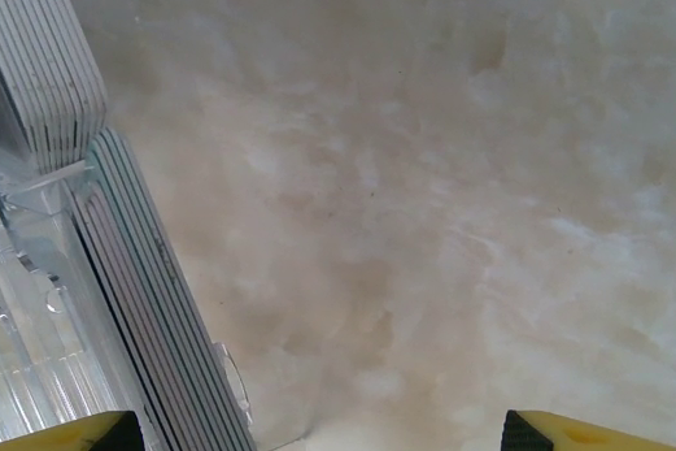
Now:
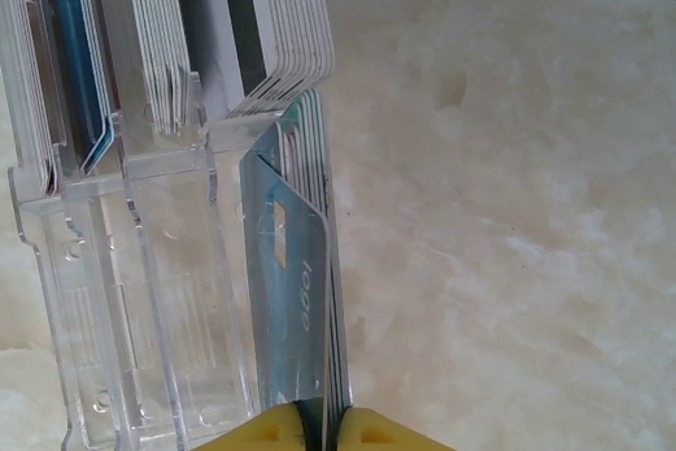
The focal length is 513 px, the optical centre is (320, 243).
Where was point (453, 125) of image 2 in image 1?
[490, 91]
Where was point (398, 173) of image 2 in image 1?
[429, 147]
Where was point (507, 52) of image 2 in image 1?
[552, 6]
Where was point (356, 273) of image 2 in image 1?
[381, 262]
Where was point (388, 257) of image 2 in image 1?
[418, 244]
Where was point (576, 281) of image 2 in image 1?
[630, 267]
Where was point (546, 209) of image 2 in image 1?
[596, 187]
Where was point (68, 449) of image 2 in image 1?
out of view
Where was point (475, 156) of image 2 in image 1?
[516, 127]
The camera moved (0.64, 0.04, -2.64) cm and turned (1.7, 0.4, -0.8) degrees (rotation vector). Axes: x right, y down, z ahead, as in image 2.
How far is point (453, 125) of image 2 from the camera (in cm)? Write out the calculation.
Match in image 1: (490, 91)
Lens distortion: small
Corrected for the turn = (490, 91) rotated by (-1.7, -0.4, 0.8) degrees = (487, 110)
Shift in x = 487 − 453 = 34 px
Pixels from centre = 487 − 320 = 167 px
Depth = (focal length × move right − pixels from centre × move ahead) ÷ shift = (513 × 0.64 − 167 × (-2.64)) ÷ 34 = (328.32 − (-440.88)) ÷ 34 = 769.2 ÷ 34 = 22.6 cm
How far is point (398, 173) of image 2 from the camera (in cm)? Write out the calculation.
Match in image 1: (429, 147)
Lens distortion: small
Corrected for the turn = (429, 147) rotated by (-1.7, -0.4, 0.8) degrees = (426, 164)
Shift in x = 426 − 398 = 28 px
Pixels from centre = 426 − 320 = 106 px
Depth = (focal length × move right − pixels from centre × move ahead) ÷ shift = (513 × 0.64 − 106 × (-2.64)) ÷ 28 = (328.32 − (-279.84)) ÷ 28 = 608.16 ÷ 28 = 21.7 cm
